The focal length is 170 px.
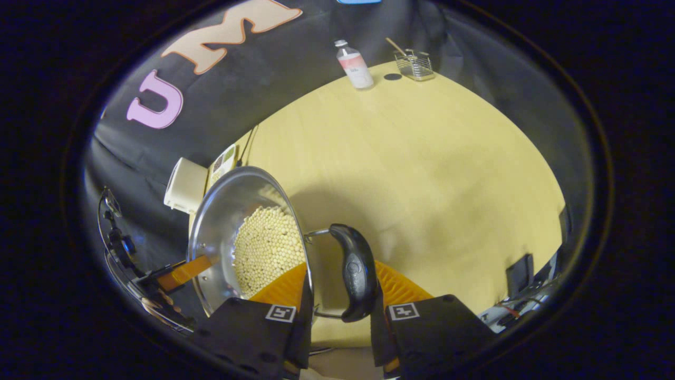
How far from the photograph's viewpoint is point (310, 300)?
0.09 metres

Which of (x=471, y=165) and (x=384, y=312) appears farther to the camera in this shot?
(x=471, y=165)

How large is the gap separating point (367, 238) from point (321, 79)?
58.3cm

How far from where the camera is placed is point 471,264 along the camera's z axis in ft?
0.54

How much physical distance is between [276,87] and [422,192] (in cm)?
56.4

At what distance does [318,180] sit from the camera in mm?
332

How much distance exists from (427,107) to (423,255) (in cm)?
33.9

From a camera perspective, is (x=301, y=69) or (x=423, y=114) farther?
(x=301, y=69)

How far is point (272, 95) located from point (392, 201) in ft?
1.80

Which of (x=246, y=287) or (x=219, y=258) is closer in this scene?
(x=246, y=287)

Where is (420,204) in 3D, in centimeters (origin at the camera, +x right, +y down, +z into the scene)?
(12.6, 1.8, 23.5)

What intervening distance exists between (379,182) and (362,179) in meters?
0.03

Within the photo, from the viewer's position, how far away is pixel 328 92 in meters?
0.46

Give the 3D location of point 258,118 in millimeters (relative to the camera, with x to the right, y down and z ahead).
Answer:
(-299, -325, 532)

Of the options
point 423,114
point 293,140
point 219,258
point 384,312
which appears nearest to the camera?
point 384,312

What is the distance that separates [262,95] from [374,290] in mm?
643

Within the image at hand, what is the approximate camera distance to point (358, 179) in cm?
29.5

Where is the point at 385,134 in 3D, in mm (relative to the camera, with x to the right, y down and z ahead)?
(96, -136, 310)

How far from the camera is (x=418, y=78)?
1.052 ft

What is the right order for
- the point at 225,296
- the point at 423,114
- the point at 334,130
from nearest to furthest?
the point at 225,296 → the point at 423,114 → the point at 334,130

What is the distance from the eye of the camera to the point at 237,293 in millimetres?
208

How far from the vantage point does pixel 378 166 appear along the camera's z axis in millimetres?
289

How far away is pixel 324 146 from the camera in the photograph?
363 millimetres
